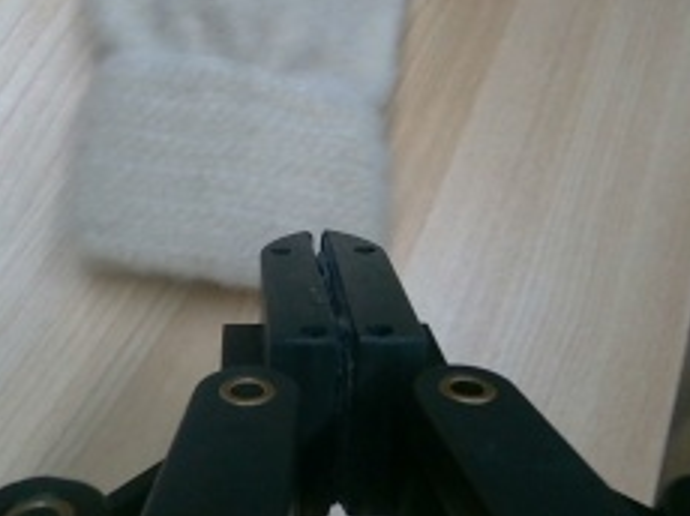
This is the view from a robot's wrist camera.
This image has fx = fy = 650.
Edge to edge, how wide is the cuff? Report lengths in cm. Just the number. 7.9
